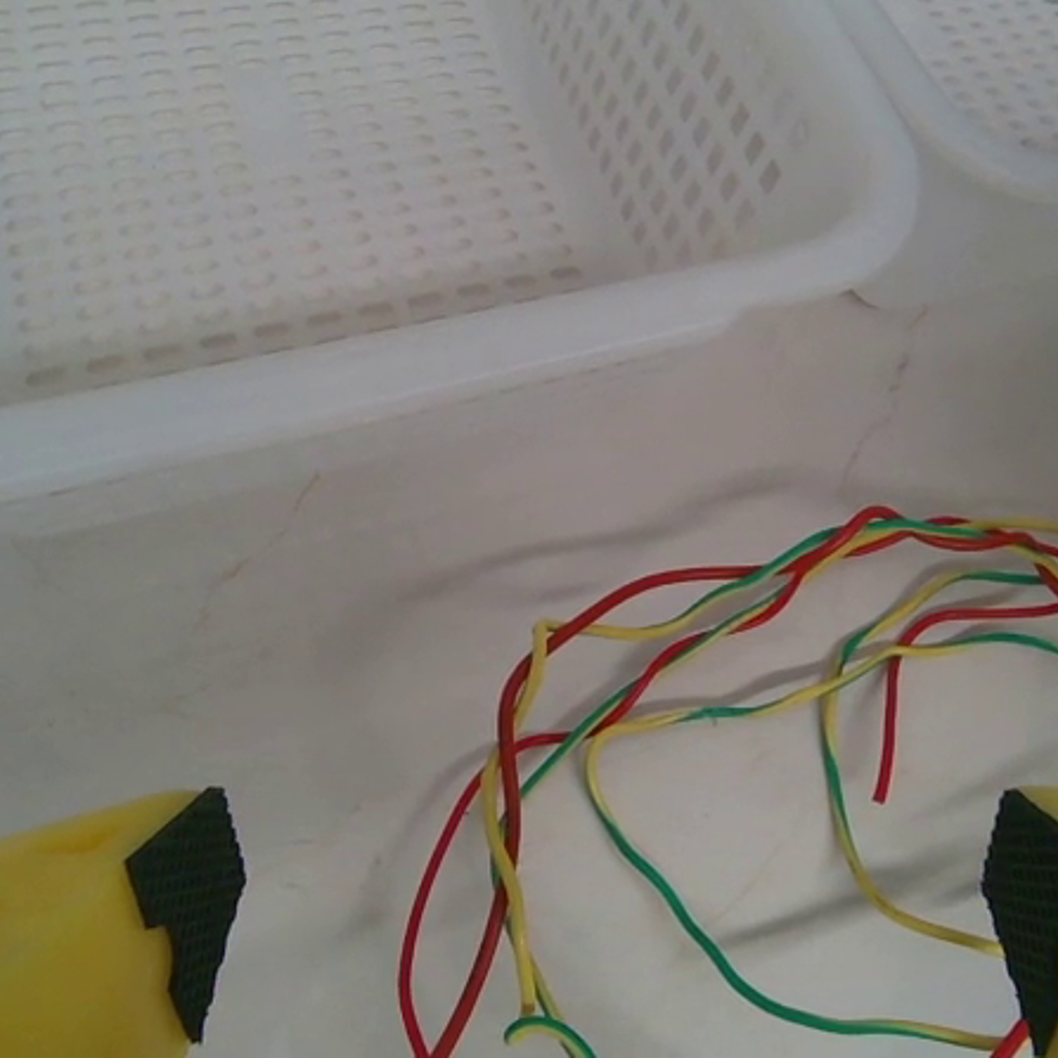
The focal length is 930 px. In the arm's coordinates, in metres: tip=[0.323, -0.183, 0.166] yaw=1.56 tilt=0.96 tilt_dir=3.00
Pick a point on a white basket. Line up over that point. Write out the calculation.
White basket: pixel (143, 147)
Where the gripper would land: (505, 926)
Error right in the image ≈ -0.126 m
Error up in the image ≈ 0.230 m
Image right, in the arm's axes = (cos(yaw), sin(yaw)) = (cos(1.56), sin(1.56)) = (0.011, 1.000)
Image up, in the arm's axes = (-sin(yaw), cos(yaw)) = (-1.000, 0.011)
Move = error right × image right + error up × image up = -0.126 × (0.011, 1.000) + 0.230 × (-1.000, 0.011) = (-0.231, -0.123) m
New position = tip + move = (0.323, -0.183) + (-0.231, -0.123) = (0.092, -0.306) m
Length of the move = √((-0.231)² + (-0.123)²) = 0.262 m
Lined up already (within 0.02 m)? 0.262 ≥ 0.02, so no
